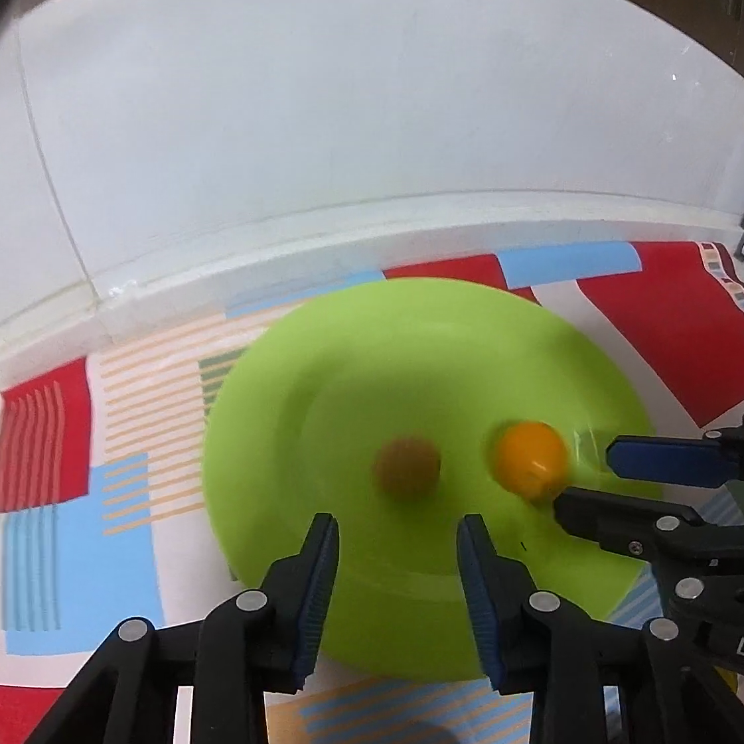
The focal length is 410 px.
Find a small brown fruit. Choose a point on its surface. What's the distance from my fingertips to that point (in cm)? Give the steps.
Where the fingertips would meet: at (396, 527), depth ≈ 13.1 cm
Small brown fruit: at (406, 468), depth ≈ 16.6 cm
Forward = object depth - fingertip depth = 16.6 - 13.1 = 3.5 cm
Right of the fingertips ≈ 0.4 cm
Down from the fingertips ≈ -1.6 cm
Distance = √(forward² + right² + down²) = √(3.5² + 0.4² + (-1.6)²) = 3.9 cm
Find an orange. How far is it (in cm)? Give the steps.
Position in the image: (529, 460)
Opposite edges: (513, 493), (552, 427)
Apparent size = √((552 - 513)² + (493 - 427)²) = 77 px
Physical size ≈ 3.4 cm
Depth = focal length × physical size / apparent size = 410 × 3.4 / 77 = 18.1 cm
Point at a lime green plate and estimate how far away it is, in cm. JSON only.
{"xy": [403, 344], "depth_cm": 22.7}
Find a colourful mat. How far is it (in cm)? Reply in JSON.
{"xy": [668, 317], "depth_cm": 27.2}
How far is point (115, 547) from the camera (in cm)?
15.6
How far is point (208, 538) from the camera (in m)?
0.16
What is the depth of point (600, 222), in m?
0.29
